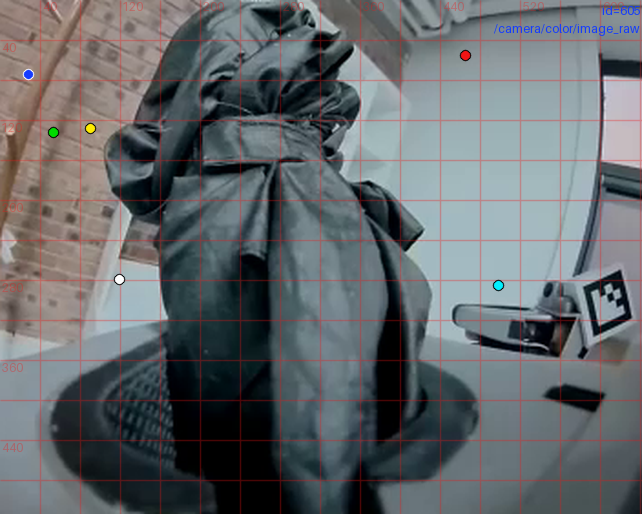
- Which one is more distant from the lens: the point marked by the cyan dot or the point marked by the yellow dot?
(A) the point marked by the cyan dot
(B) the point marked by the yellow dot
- (A)
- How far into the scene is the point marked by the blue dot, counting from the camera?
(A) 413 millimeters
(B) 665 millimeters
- (A)
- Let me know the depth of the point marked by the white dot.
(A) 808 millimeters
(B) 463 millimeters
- (A)
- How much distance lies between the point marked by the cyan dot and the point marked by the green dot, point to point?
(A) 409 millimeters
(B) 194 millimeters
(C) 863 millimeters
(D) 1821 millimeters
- (D)
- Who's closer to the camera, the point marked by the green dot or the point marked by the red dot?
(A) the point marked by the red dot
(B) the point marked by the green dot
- (B)
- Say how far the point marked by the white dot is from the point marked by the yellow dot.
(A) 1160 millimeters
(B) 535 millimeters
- (B)
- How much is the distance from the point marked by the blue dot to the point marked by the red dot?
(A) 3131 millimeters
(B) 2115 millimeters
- (B)
